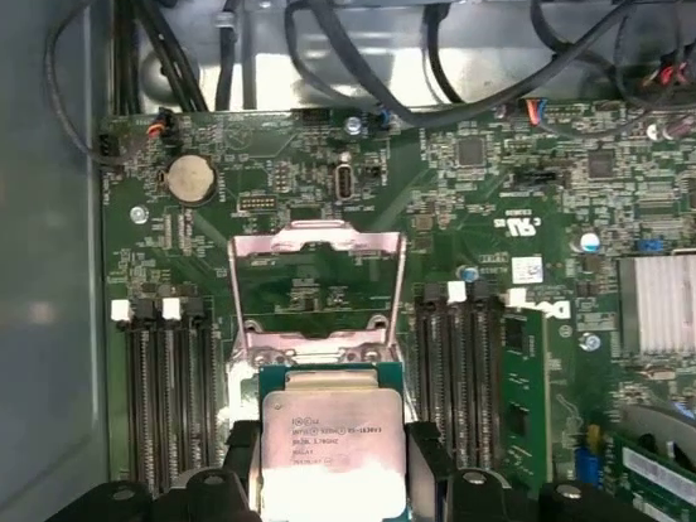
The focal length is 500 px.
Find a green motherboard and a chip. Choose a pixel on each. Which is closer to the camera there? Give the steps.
Green motherboard: at (525, 367), depth ≈ 19.3 cm
Chip: at (600, 159), depth ≈ 21.9 cm
Compare the depths: 19.3 < 21.9
Closer: green motherboard
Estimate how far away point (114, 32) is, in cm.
23.4
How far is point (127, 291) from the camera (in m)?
0.215
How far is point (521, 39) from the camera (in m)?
0.235
